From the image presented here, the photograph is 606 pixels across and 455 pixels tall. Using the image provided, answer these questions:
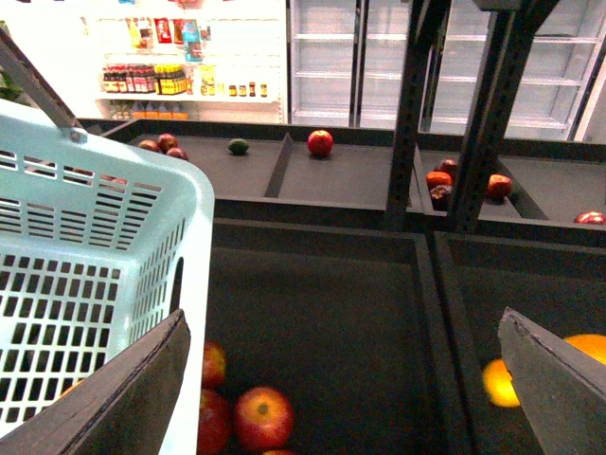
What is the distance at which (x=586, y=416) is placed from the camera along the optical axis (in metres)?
0.072

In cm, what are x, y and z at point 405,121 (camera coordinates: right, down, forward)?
(21.3, -23.0, 78.4)

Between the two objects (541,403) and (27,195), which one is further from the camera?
(27,195)

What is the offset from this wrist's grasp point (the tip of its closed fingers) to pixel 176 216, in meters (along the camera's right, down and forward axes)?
(-0.126, -0.037, 0.250)

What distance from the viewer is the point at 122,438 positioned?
7.2 cm

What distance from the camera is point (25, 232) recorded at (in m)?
0.378

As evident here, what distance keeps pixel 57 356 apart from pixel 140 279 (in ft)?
0.382

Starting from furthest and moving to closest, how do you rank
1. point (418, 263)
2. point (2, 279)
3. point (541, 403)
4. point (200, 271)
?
point (418, 263) → point (2, 279) → point (200, 271) → point (541, 403)

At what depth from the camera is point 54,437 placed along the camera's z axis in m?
0.060

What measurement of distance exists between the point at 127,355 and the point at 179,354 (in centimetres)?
1.7

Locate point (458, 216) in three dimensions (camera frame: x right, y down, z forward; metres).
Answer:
(0.348, -0.035, 0.843)

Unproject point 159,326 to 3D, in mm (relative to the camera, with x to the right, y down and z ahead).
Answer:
(-34, 22, 89)

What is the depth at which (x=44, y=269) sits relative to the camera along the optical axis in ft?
1.317

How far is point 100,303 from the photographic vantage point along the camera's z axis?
43.1cm

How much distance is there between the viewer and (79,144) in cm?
30.4

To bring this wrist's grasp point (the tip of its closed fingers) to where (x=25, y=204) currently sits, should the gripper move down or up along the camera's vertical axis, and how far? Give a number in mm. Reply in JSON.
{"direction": "up", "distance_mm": 48}

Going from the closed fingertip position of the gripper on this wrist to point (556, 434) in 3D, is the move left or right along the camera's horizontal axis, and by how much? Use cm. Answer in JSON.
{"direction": "right", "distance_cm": 4.6}

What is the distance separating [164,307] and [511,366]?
0.300m

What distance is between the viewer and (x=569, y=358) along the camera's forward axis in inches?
3.03

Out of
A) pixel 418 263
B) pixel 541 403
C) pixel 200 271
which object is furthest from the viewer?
pixel 418 263

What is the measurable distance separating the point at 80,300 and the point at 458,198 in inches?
29.19

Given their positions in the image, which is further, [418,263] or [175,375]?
[418,263]

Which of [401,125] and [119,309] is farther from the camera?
[401,125]

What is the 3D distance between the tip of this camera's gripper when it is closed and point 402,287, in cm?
74.8

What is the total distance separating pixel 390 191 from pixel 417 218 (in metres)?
0.104

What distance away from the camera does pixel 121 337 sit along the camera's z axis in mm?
395
